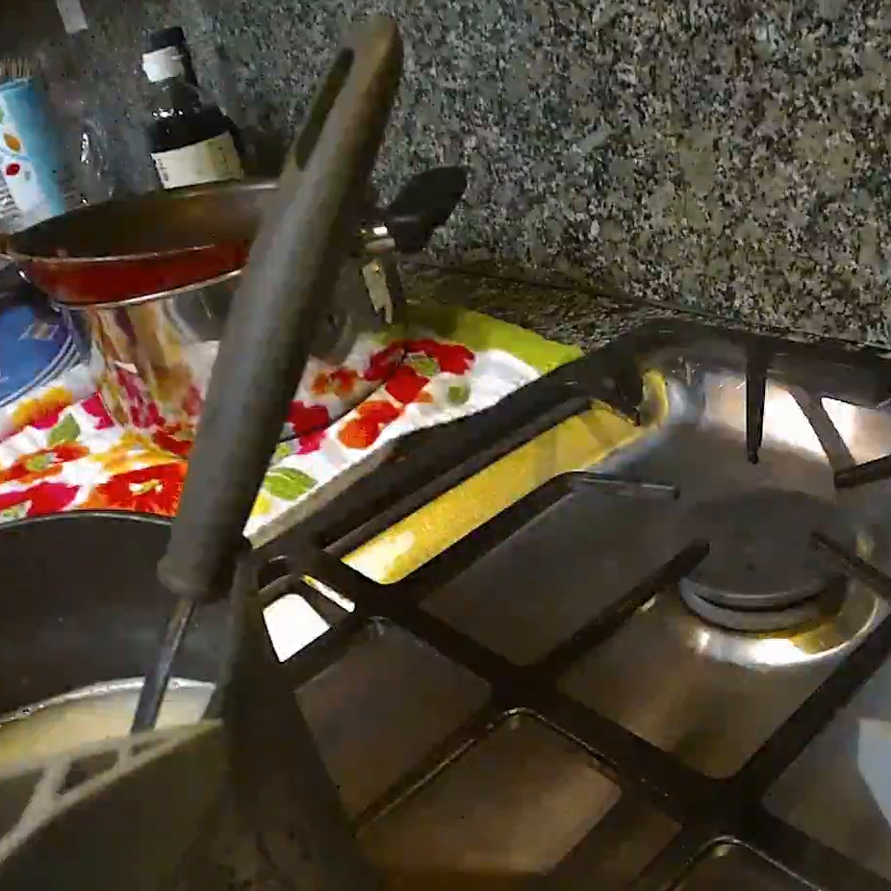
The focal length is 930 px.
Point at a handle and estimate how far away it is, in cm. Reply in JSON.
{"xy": [288, 284], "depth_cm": 18.1}
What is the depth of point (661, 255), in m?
0.564
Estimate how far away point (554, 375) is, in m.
0.493
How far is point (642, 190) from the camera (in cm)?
54.9
